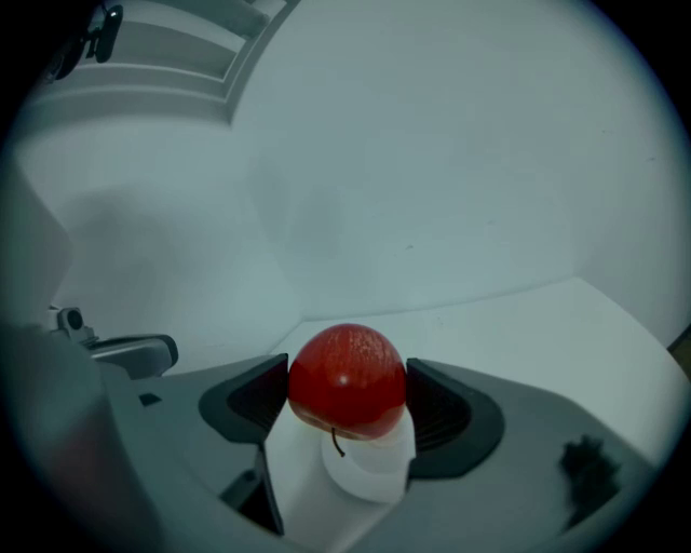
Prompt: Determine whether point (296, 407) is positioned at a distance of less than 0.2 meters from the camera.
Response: Yes.

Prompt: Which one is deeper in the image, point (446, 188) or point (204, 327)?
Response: Point (204, 327).

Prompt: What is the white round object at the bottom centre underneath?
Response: The red apple

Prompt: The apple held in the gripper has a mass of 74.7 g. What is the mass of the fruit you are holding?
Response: The fruit has a mass of 74.7 g.

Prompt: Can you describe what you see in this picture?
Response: A gripper with dark fingertips holds a shiny red apple above a white surface, with a small white round object below it and plain pale walls behind.

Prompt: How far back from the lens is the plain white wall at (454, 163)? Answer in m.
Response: 0.236 meters.

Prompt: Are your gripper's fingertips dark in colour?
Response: Yes, they are.

